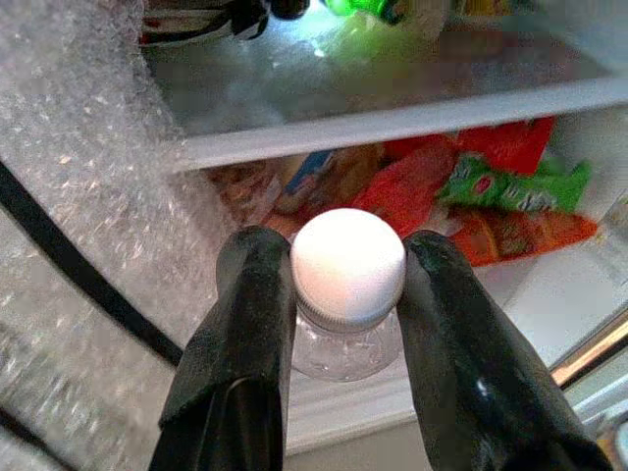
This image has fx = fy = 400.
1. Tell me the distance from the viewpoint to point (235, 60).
Approximately 46.5 centimetres.
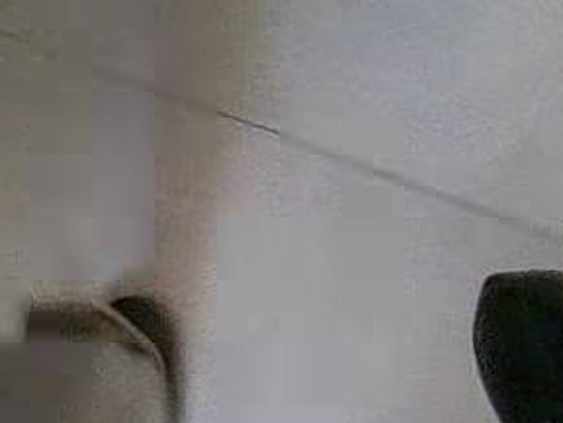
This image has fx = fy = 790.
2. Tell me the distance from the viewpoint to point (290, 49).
Approximately 62.0 centimetres.
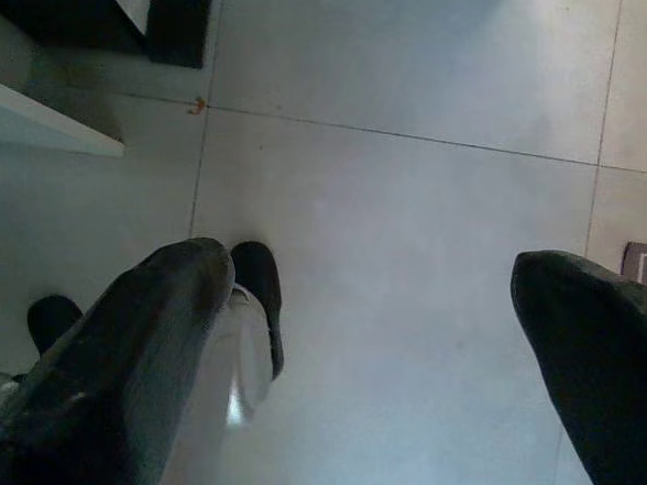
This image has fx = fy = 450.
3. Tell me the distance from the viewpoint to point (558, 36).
Approximately 63.5 centimetres.
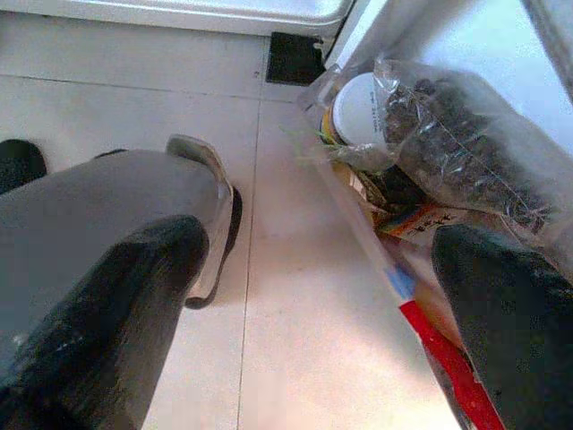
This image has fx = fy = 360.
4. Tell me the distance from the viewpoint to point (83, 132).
Approximately 55.4 centimetres.
